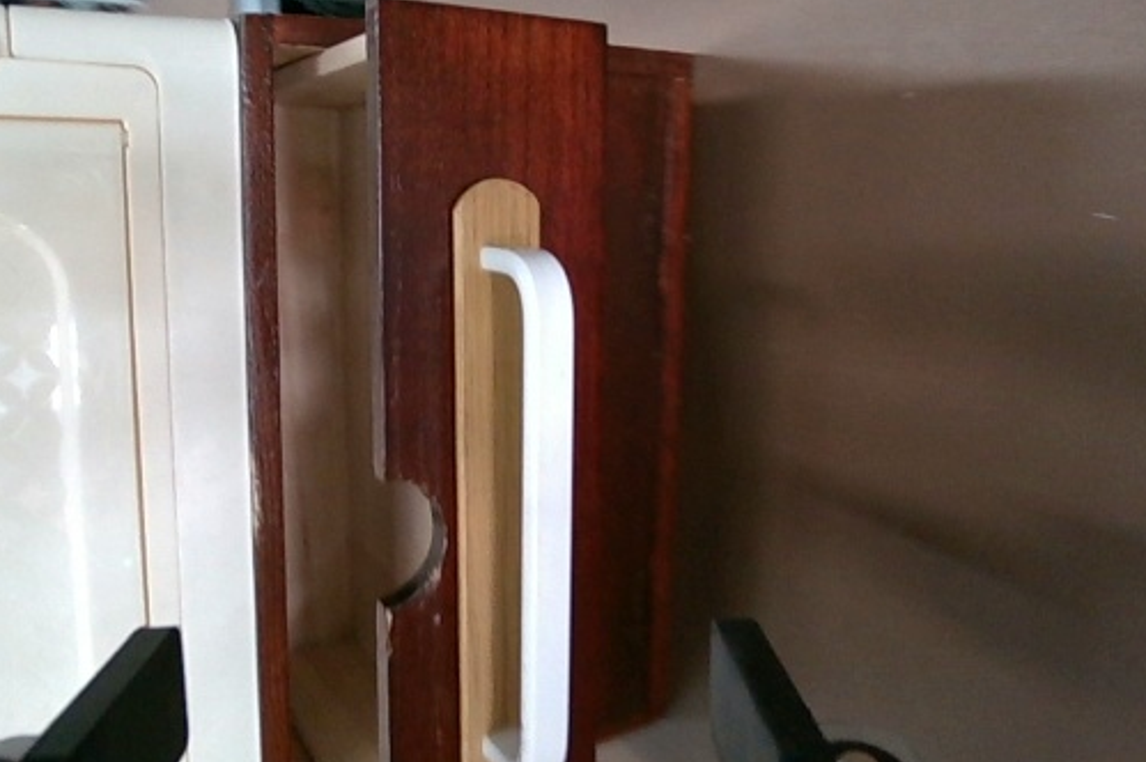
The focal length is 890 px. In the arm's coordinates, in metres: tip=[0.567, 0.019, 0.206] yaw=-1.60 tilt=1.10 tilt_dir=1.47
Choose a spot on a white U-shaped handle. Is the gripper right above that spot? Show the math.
White U-shaped handle: pixel (531, 512)
Going straight down, the gripper lands at: (1100, 445)
Gap right in the image ≈ -0.067 m
Gap up in the image ≈ -0.014 m
Image right, in the arm's axes = (cos(yaw), sin(yaw)) = (cos(-1.60), sin(-1.60)) = (-0.029, -1.000)
Image up, in the arm's axes = (-sin(yaw), cos(yaw)) = (1.000, -0.029)
Move = gap right × image right + gap up × image up = -0.067 × (-0.029, -1.000) + (-0.014) × (1.000, -0.029) = (-0.012, 0.067) m
New position = tip + move = (0.567, 0.019) + (-0.012, 0.067) = (0.555, 0.086) m
Length of the move = √((-0.012)² + 0.067²) = 0.068 m
Lined up (within 0.02 m)? 0.068 ≥ 0.02, so no
